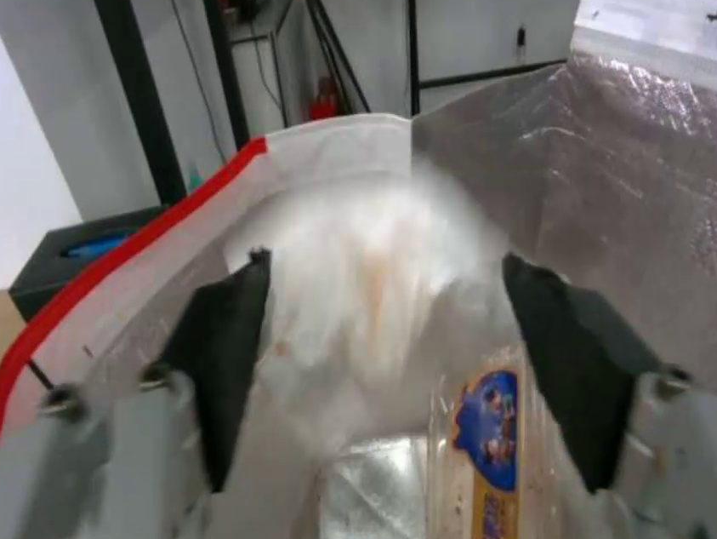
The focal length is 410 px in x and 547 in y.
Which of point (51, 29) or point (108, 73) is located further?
point (108, 73)

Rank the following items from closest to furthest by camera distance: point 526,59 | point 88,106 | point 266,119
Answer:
1. point 88,106
2. point 266,119
3. point 526,59

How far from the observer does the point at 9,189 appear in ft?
2.200

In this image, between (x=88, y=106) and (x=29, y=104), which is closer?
(x=29, y=104)

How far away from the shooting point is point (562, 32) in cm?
276.4

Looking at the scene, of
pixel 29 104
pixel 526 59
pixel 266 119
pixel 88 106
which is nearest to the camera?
pixel 29 104

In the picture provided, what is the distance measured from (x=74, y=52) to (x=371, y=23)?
232.9cm

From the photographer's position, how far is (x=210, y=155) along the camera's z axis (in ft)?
3.914

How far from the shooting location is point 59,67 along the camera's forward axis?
65.9 cm

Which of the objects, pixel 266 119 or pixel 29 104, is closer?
pixel 29 104

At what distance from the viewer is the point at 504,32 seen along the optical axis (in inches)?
109.88

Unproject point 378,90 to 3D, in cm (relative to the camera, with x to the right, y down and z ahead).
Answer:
(13.5, -94.0, 295.4)

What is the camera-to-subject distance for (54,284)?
0.568 m

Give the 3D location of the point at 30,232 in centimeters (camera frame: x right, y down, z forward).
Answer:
(-56.5, -4.7, 70.9)

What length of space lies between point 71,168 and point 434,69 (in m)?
2.591

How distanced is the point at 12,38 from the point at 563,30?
2.981 m

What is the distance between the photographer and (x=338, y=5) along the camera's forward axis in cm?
270.1

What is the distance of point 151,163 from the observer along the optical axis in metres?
0.774

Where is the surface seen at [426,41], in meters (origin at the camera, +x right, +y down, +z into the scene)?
(0.445, -1.122, 2.765)

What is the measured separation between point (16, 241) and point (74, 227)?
0.147m

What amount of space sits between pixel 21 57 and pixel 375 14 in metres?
2.436

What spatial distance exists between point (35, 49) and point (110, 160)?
187mm

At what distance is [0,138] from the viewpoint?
2.069ft
